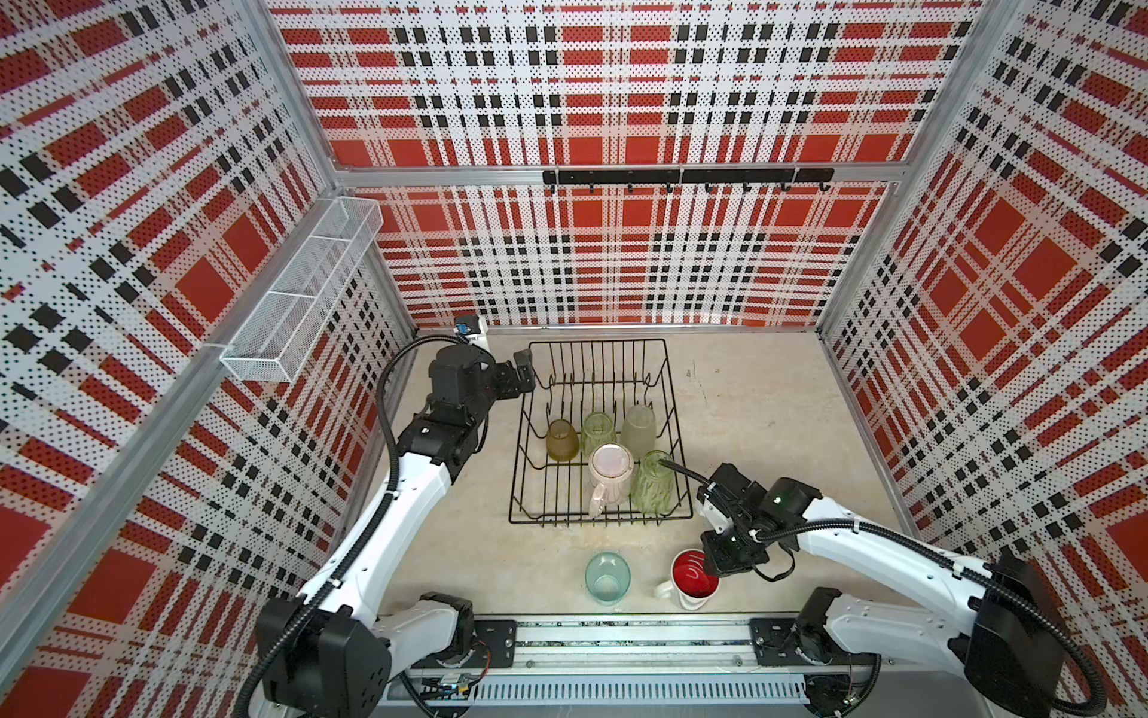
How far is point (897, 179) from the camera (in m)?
0.917
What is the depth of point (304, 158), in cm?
84.9
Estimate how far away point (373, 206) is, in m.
0.893
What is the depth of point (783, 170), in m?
0.899
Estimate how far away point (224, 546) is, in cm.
66.0
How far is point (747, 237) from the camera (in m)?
1.072
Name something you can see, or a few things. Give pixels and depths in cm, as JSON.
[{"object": "teal glass cup", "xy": [607, 575], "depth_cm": 81.6}, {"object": "aluminium base rail", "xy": [651, 666], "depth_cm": 73.6}]
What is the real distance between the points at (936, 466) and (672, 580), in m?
0.584
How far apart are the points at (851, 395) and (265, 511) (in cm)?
130.6
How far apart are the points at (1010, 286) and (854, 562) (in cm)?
55.1
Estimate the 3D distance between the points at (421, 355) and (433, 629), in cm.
75.2
